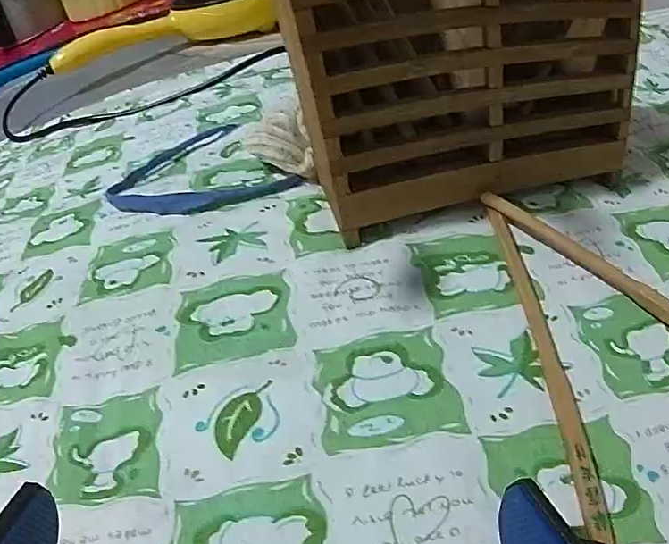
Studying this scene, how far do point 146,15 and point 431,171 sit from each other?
0.671m

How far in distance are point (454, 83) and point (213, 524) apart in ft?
0.575

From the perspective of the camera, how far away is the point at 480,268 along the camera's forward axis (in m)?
0.208

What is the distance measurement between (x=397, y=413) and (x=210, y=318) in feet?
0.270

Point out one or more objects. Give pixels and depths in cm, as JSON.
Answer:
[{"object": "green-patterned cloth", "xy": [261, 350], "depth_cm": 19.0}]

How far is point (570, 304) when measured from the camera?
0.188 metres

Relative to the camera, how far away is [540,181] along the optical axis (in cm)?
23.1

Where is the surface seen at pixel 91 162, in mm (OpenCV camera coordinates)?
(-160, -77, 338)

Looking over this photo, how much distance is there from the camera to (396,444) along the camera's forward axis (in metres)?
0.155

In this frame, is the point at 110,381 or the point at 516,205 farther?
the point at 516,205

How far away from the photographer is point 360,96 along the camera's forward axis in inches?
7.69

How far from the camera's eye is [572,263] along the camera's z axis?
0.666 feet

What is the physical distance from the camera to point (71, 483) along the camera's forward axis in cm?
15.5

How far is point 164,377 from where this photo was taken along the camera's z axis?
18.6 centimetres

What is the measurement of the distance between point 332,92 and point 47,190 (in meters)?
0.229

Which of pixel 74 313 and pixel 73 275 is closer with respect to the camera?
pixel 74 313

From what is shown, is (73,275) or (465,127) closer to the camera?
(465,127)

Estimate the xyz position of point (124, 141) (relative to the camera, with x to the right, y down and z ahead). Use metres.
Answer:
(-0.141, -0.092, 0.351)
